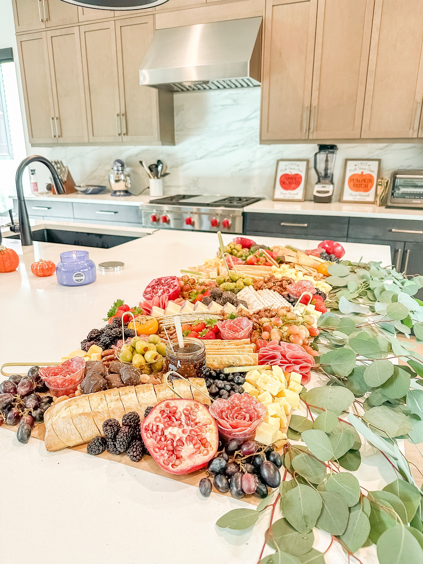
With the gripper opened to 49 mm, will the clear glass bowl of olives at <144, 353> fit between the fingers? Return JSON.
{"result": false}
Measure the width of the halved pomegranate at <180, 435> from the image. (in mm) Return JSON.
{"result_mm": 107}
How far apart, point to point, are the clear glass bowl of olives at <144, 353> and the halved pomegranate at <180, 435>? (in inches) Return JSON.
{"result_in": 8.6}
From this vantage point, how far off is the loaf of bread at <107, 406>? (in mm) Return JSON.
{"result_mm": 861}
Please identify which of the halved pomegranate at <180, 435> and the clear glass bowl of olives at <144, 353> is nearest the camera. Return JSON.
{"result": "halved pomegranate"}
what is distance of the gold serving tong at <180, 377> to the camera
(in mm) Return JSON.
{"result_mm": 872}
